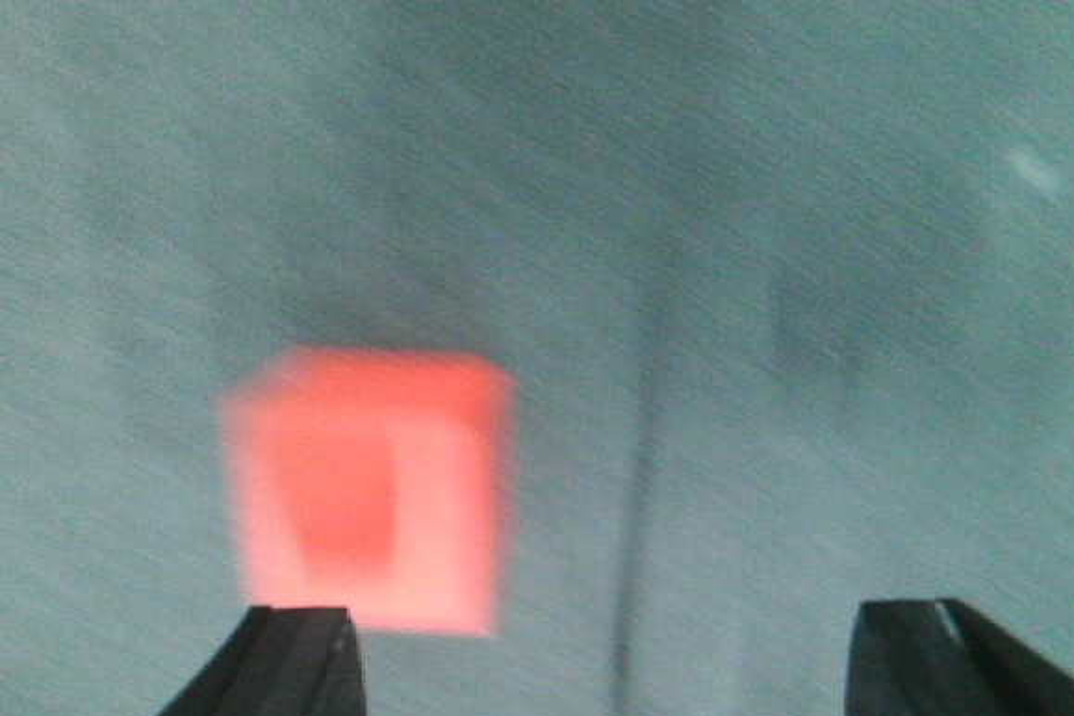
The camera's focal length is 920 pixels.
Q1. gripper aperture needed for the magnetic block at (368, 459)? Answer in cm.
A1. 5.1

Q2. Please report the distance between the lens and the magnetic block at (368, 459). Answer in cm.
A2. 15.6

